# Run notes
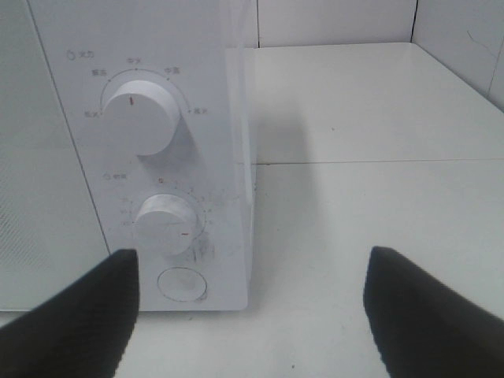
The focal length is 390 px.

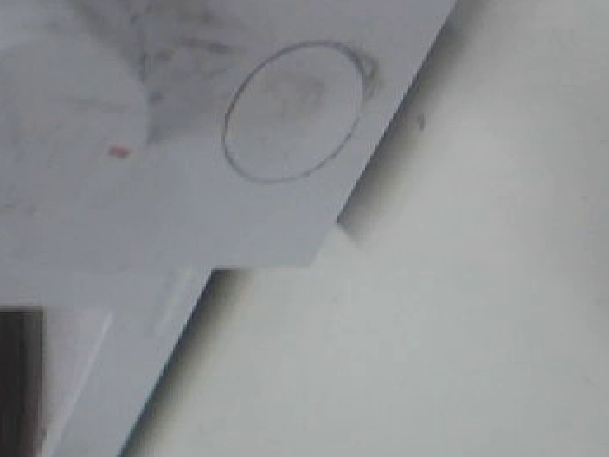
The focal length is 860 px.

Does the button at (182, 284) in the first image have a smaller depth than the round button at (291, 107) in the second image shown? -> nope
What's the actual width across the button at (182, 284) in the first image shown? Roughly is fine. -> around 0.04 meters
